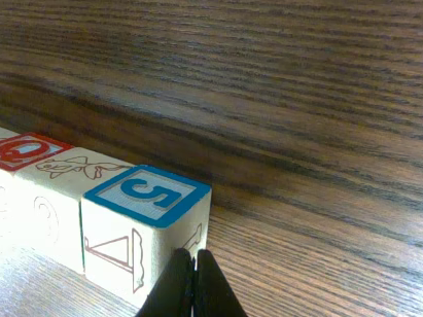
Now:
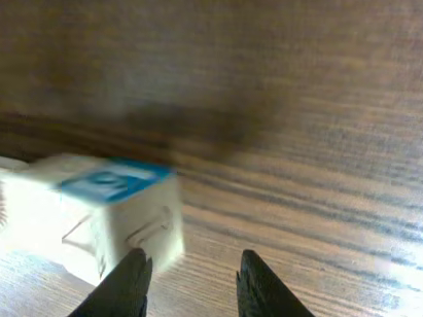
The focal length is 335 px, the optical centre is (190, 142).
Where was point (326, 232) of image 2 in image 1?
[356, 212]
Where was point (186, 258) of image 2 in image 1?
hidden
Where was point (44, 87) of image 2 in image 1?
[30, 28]
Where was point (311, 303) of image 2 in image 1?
[329, 302]
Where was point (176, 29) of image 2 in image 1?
out of view
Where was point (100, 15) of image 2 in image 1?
out of view
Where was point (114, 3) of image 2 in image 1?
out of view
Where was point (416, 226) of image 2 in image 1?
out of view
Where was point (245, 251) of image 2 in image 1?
on the gripper
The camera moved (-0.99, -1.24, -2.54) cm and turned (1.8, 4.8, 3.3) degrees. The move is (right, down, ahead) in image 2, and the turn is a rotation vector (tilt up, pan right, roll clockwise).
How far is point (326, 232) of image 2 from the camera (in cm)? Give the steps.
Match in image 1: (356, 212)
Lens distortion: small
Without the rotation = (356, 212) rotated by (-1.8, -4.8, -3.3) degrees = (327, 212)
Disparity in y = 212 - 232 = -20 px
Pixels from centre = 212 - 142 = 70 px
Depth = (focal length * move down - pixels from centre * move ahead) / disparity = (335 * (-1.24) - 70 * (-2.54)) / (-20) = (-415.4 - (-177.8)) / (-20) = -237.6 / (-20) = 11.9 cm
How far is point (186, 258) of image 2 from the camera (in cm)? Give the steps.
Match in image 1: hidden, so can't triangulate
Depth ~ 14.8 cm
